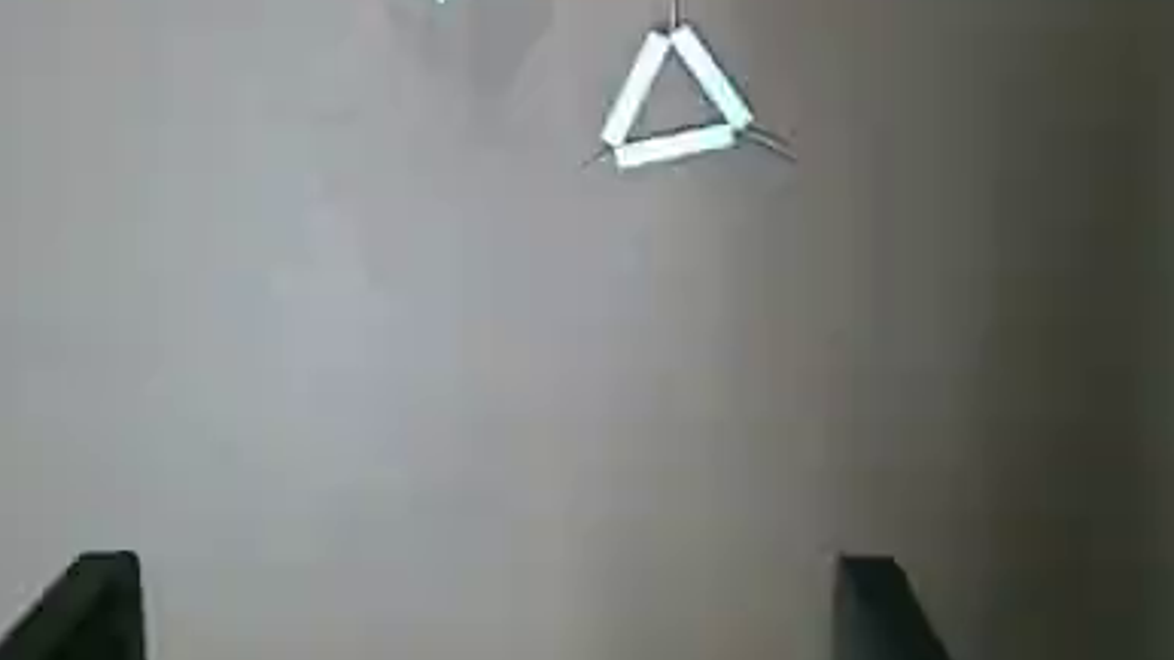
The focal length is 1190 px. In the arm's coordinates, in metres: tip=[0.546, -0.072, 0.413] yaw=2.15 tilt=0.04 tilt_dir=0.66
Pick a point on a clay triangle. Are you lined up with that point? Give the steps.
Clay triangle: at (667, 101)
Going straight down, the gripper lands at: (553, 148)
Offset right in the image: about 0.054 m
Offset up in the image: about 0.022 m
Image right, in the arm's axes = (cos(yaw), sin(yaw)) = (cos(2.15), sin(2.15)) = (-0.547, 0.837)
Image up, in the arm's axes = (-sin(yaw), cos(yaw)) = (-0.837, -0.547)
Move = offset right * image right + offset up * image up = 0.054 * (-0.547, 0.837) + 0.022 * (-0.837, -0.547) = (-0.048, 0.033) m
Target = tip + move = (0.546, -0.072) + (-0.048, 0.033) = (0.498, -0.039) m
Length of the move = sqrt((-0.048)^2 + 0.033^2) = 0.058 m
Lined up (within 0.02 m)? 0.058 >= 0.02, so no
